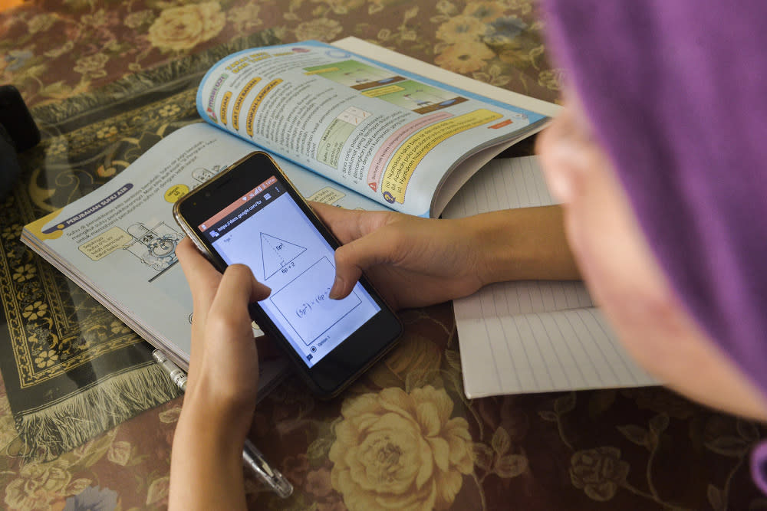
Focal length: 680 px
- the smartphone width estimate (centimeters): 6.3
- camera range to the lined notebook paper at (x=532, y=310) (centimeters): 40.4
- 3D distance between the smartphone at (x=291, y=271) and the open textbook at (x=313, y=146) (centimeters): 11.8
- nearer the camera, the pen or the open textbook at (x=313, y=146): pen
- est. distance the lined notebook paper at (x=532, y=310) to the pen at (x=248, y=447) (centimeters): 18.0
